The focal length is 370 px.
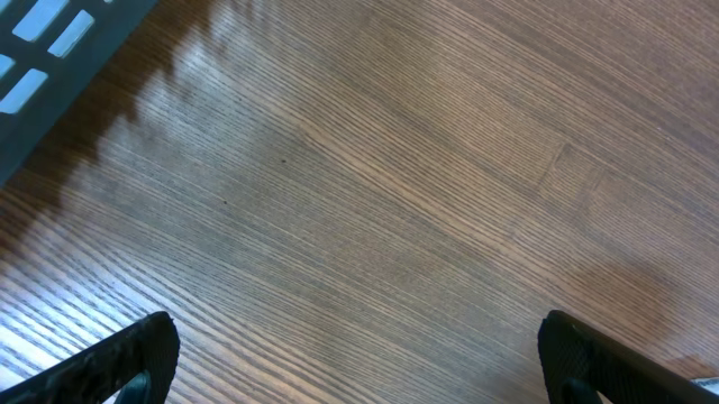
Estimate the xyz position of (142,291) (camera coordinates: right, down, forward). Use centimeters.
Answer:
(-14.1, 5.7, 23.3)

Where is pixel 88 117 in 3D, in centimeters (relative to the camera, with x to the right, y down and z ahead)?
(-17.5, -5.5, 23.1)

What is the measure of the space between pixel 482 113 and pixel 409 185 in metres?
0.073

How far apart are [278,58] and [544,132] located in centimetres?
19.3

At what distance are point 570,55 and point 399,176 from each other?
15.5 centimetres

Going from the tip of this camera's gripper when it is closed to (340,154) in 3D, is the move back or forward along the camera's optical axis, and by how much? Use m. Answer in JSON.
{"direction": "forward", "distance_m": 0.151}

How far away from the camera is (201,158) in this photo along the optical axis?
9.34 inches

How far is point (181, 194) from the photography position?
236 mm

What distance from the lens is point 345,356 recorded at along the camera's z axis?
24.5 centimetres

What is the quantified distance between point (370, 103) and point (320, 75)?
38 mm

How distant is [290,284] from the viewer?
0.793 feet

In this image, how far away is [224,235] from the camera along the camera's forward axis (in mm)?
238

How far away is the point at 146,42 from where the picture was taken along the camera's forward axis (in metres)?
0.235

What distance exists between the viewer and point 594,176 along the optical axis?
0.865ft

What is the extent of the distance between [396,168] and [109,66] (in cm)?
19.8

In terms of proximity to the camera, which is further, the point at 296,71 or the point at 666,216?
the point at 666,216

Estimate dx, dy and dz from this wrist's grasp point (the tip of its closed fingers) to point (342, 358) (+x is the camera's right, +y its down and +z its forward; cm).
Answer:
(-1.2, 7.1, 14.9)

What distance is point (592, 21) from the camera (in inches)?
10.44

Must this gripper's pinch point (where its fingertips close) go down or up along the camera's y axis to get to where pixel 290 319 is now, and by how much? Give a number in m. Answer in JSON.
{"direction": "down", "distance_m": 0.043}

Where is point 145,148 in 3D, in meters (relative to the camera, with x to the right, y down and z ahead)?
(-0.139, -0.035, 0.234)

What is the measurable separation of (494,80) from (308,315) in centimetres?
20.8

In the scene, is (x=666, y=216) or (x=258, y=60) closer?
(x=258, y=60)

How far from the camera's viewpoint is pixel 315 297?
24.3 centimetres

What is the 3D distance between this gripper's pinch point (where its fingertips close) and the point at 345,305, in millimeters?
154

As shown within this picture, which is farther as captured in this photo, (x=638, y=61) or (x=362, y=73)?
(x=638, y=61)
